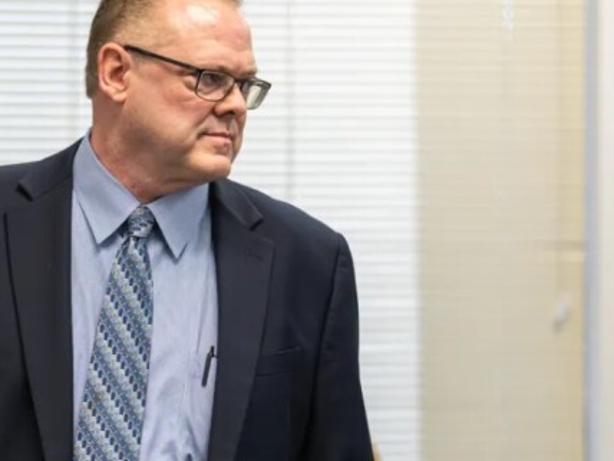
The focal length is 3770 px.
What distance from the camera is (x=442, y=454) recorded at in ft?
28.8

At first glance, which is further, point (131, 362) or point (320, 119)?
point (320, 119)

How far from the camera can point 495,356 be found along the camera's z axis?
8784 millimetres

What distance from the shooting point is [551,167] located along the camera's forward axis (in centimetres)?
877

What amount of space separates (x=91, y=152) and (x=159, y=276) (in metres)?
0.25

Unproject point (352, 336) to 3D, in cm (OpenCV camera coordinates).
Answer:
(7, 16, 570)

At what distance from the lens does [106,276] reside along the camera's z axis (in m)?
5.47

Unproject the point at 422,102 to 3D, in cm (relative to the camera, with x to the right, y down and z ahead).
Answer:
(27, -30, 874)

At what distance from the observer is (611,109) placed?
8.63m

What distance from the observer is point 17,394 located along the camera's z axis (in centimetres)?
529

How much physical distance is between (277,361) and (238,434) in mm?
203

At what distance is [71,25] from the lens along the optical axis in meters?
8.51

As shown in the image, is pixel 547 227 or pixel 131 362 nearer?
pixel 131 362

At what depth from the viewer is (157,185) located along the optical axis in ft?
18.1

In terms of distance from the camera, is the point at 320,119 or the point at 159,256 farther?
the point at 320,119

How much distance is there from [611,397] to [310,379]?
10.3 feet

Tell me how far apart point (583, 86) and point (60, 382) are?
372 centimetres

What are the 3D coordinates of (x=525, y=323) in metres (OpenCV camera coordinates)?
(0.51, 0.22, 8.78)

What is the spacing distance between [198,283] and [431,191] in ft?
10.6

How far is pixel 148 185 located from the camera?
18.1ft

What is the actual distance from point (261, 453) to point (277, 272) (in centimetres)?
30
